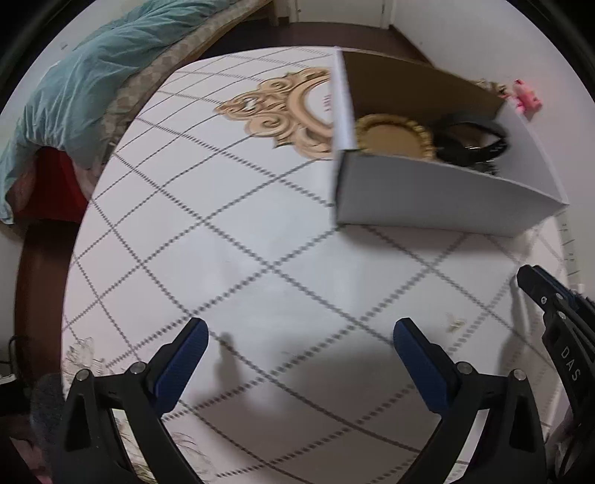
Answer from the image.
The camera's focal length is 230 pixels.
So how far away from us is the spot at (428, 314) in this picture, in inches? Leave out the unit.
4.9
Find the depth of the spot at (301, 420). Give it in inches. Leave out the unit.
4.3
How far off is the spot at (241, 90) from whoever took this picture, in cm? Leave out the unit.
20.4
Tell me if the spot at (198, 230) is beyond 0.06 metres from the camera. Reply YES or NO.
YES
